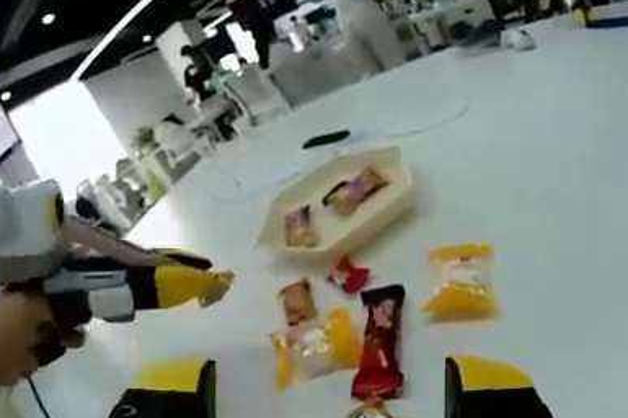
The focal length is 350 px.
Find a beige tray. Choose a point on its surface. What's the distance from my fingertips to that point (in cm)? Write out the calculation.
Where the fingertips would meet: at (359, 341), depth ≈ 12.8 cm
Beige tray: at (344, 235), depth ≈ 33.2 cm
Forward = object depth − fingertip depth = 33.2 − 12.8 = 20.4 cm
Right of the fingertips ≈ 0.2 cm
Down from the fingertips ≈ -2.1 cm
Total distance = √(forward² + right² + down²) = √(20.4² + 0.2² + (-2.1)²) = 20.5 cm
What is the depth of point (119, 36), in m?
4.495
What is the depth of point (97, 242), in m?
0.208
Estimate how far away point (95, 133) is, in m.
4.368
